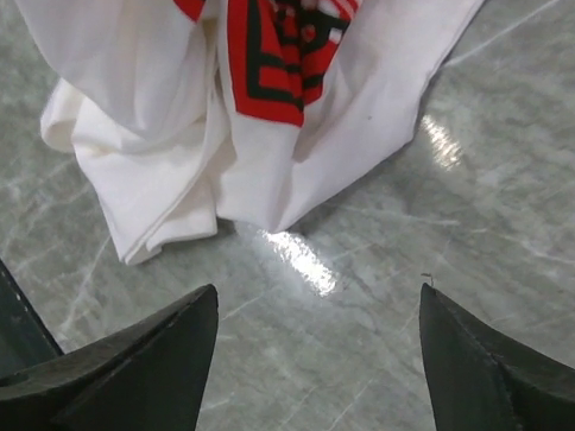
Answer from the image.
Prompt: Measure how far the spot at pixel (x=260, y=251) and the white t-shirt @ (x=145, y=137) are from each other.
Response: 9.5 centimetres

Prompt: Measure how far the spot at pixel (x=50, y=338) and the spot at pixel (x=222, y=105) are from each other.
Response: 22.9 centimetres

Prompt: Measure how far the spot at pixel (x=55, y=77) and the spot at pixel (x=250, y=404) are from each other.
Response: 29.5 centimetres

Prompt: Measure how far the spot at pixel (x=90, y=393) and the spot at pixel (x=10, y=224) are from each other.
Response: 37.7 centimetres

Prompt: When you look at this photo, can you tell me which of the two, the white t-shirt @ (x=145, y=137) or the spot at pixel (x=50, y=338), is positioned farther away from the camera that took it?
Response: the spot at pixel (x=50, y=338)

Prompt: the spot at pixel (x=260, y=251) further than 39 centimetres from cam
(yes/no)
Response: no

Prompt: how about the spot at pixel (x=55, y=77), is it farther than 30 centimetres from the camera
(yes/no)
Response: yes

